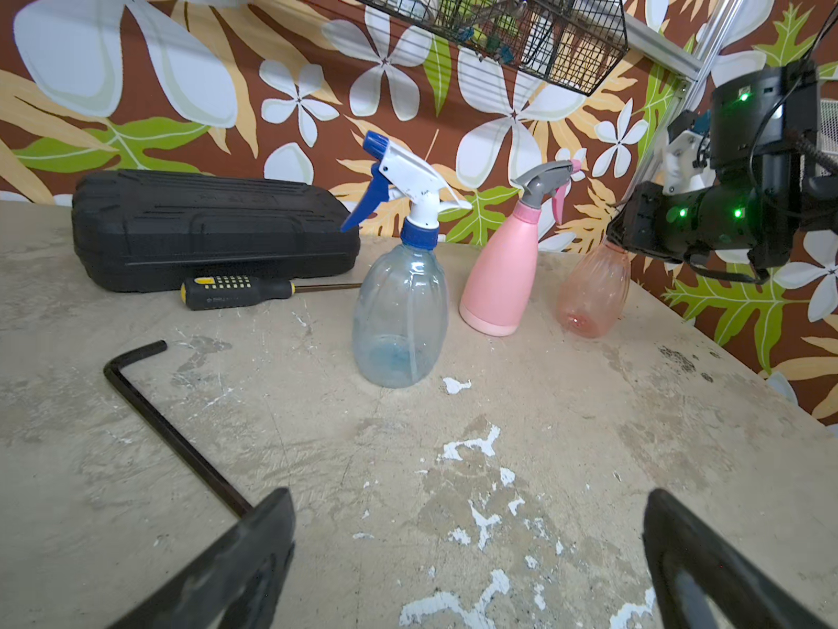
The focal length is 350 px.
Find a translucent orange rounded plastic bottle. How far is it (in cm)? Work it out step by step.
Pixel: (595, 286)
Edges: (571, 273), (623, 307)
Size in the image = √((623 - 571)² + (307 - 273)²) = 62 px
Actual size ≈ 8.4 cm
Distance from the camera = focal length · actual size / size in the image = 350 · 8.4 / 62 = 47.4 cm
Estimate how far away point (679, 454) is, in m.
0.374
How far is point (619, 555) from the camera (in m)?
0.265
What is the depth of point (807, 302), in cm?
58.1
